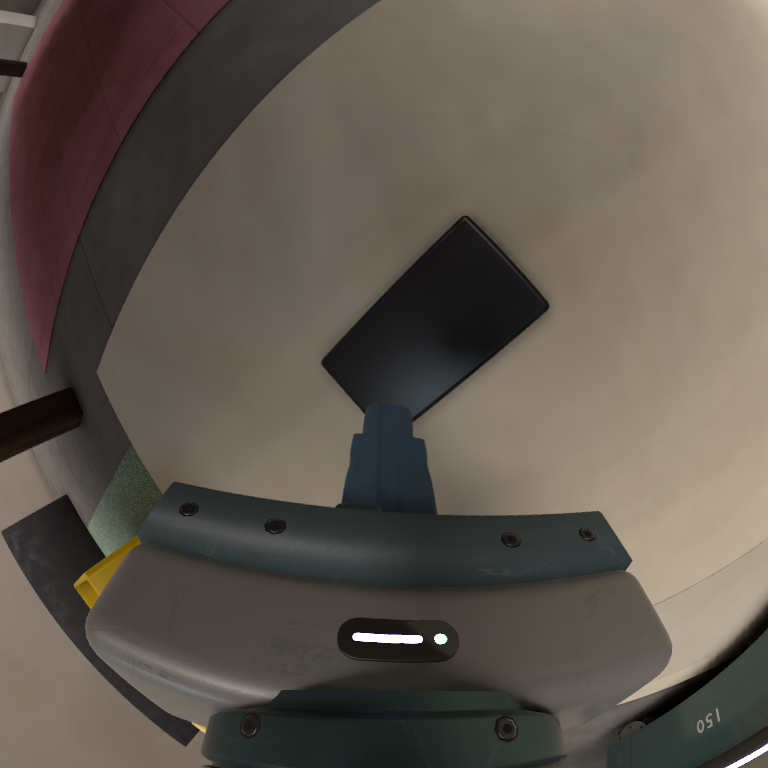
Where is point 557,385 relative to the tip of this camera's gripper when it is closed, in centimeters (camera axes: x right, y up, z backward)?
(11.3, 1.7, -4.8)

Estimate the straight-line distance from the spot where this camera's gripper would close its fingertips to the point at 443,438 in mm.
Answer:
98

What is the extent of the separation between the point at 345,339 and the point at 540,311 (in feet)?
0.44

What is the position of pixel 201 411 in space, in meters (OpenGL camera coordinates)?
(-0.193, -0.029, -0.333)

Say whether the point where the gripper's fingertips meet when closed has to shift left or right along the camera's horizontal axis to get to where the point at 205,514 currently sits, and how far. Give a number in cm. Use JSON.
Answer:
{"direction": "left", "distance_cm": 4.0}

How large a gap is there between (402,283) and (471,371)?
2.86 inches

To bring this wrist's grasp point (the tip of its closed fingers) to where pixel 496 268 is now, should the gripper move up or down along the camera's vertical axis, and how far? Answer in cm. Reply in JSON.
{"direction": "up", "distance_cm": 8.9}

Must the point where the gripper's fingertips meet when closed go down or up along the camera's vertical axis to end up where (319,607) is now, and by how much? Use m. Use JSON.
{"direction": "down", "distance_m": 0.019}

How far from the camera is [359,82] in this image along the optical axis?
0.19 metres

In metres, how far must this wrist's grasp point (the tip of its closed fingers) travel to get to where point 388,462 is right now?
0.05

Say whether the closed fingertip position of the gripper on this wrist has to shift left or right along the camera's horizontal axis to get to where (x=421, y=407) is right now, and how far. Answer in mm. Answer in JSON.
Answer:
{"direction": "right", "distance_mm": 25}

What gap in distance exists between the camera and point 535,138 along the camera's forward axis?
0.17m

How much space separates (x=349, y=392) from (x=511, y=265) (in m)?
0.14

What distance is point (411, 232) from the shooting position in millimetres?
216

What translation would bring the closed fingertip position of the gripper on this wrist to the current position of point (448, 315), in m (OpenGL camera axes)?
(0.040, 0.062, -0.053)

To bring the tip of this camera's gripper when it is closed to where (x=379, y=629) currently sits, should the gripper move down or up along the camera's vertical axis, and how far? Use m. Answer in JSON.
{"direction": "down", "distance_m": 0.020}

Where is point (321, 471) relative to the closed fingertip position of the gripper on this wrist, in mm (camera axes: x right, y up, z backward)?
(-56, -59, -133)

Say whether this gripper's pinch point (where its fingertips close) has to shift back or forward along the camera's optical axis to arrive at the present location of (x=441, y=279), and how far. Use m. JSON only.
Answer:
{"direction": "forward", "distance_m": 0.048}

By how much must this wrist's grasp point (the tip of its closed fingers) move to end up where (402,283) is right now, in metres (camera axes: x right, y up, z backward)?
(0.011, 0.084, -0.057)

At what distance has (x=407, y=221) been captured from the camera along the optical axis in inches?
8.46
